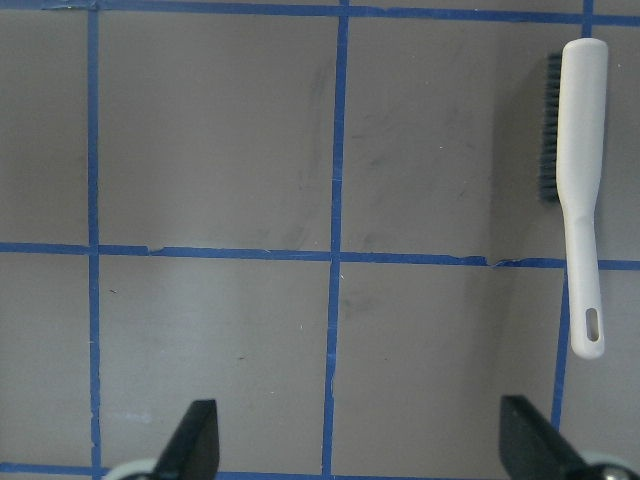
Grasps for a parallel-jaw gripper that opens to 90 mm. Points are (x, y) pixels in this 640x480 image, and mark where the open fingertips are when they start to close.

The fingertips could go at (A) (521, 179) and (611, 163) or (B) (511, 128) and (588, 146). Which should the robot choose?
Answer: A

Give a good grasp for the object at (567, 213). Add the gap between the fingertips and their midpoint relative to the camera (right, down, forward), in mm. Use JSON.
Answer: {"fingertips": [[527, 190], [604, 189]], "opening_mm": 73, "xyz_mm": [229, -48, 433]}

